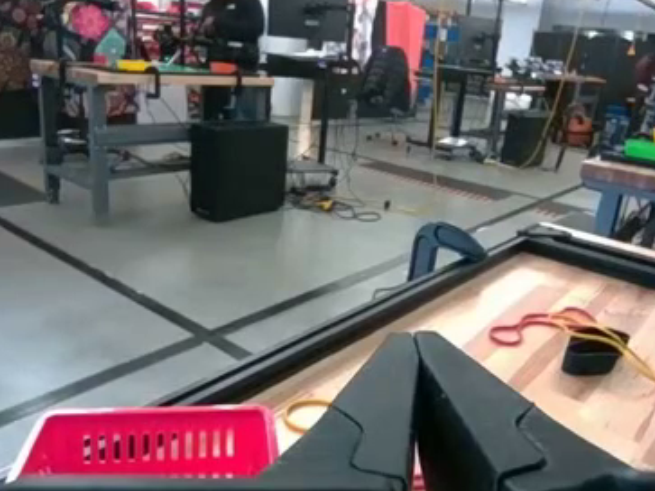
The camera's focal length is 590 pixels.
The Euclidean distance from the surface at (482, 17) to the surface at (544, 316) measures 5.05 m.
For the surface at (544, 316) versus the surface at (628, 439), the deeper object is the surface at (544, 316).
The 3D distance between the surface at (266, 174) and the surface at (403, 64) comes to 1.76 m.
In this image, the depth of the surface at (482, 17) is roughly 5.05 m.
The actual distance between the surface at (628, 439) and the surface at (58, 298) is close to 2.53 m.
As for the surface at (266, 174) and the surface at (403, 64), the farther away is the surface at (403, 64).
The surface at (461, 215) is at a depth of 4.09 m.
